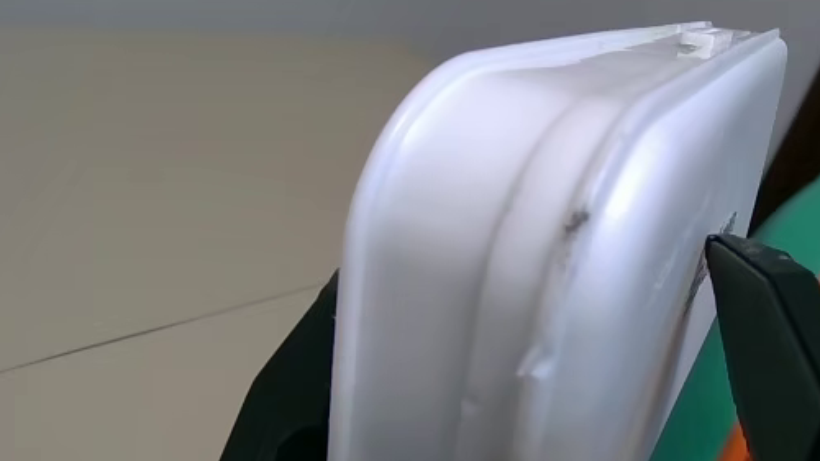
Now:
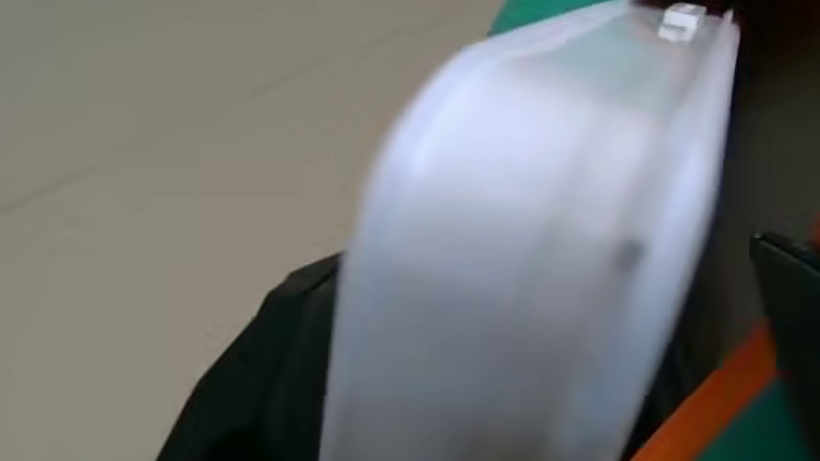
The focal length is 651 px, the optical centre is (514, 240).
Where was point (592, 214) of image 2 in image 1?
moved
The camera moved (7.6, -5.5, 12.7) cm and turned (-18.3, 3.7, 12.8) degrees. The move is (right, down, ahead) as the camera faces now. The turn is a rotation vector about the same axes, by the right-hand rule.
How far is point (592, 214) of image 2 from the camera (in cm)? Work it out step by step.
Match in image 1: it moved, so can't triangulate
Depth ≈ 8.0 cm
